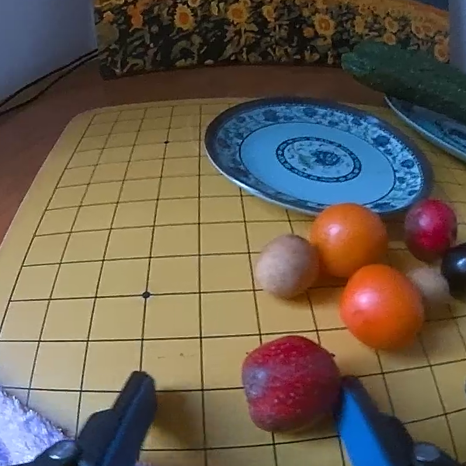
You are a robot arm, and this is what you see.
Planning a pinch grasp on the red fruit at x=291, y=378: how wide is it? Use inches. About 1.2 inches.
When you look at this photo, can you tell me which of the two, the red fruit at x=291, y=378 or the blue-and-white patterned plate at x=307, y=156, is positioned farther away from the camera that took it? The blue-and-white patterned plate.
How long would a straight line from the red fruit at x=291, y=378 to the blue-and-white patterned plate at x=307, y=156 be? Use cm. About 16.6 centimetres.
